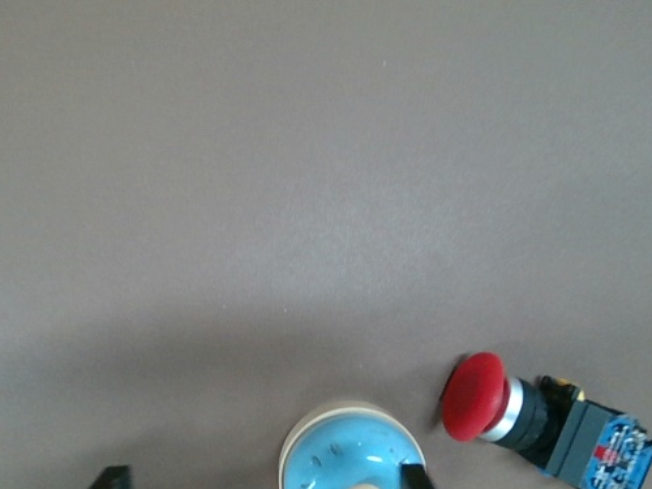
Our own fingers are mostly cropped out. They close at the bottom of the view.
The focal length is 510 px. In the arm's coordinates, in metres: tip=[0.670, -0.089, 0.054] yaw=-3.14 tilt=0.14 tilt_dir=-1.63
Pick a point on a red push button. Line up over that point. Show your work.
Red push button: at (490, 399)
Going straight down, the gripper lands at: (270, 432)
Gap right in the picture ≈ 0.085 m
Gap up in the picture ≈ 0.019 m
Picture right, in the arm's axes = (cos(yaw), sin(yaw)) = (cos(-3.14), sin(-3.14)) = (-1.000, -0.002)
Picture up, in the arm's axes = (-sin(yaw), cos(yaw)) = (0.002, -1.000)
Move = gap right × picture right + gap up × picture up = 0.085 × (-1.000, -0.002) + 0.019 × (0.002, -1.000) = (-0.085, -0.019) m
New position = tip + move = (0.670, -0.089) + (-0.085, -0.019) = (0.585, -0.108) m
Length of the move = √((-0.085)² + (-0.019)²) = 0.087 m
Lined up already (within 0.02 m)? 0.087 ≥ 0.02, so no
